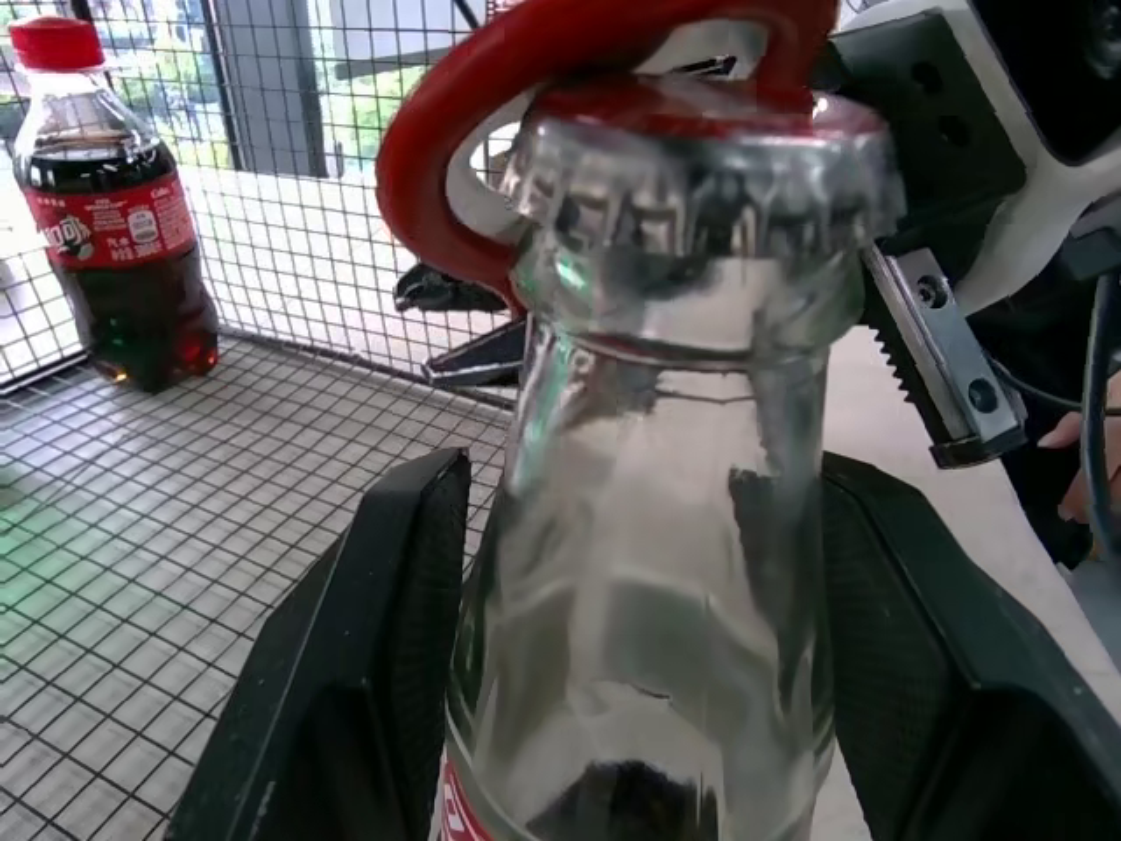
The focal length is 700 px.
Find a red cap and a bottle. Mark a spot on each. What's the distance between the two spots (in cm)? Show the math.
Red cap: pixel (60, 44), depth ≈ 26.8 cm
Bottle: pixel (95, 170), depth ≈ 28.5 cm
Offset in the image plane ≈ 4.3 cm
Depth offset = 28.5 - 26.8 = 1.7 cm
Straight-line distance = √(offset in the image plane² + depth offset²) = √(4.3² + 1.7²) = 4.6 cm
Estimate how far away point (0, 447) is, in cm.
30.3
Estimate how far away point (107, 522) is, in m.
0.27
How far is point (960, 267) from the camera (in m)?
0.13
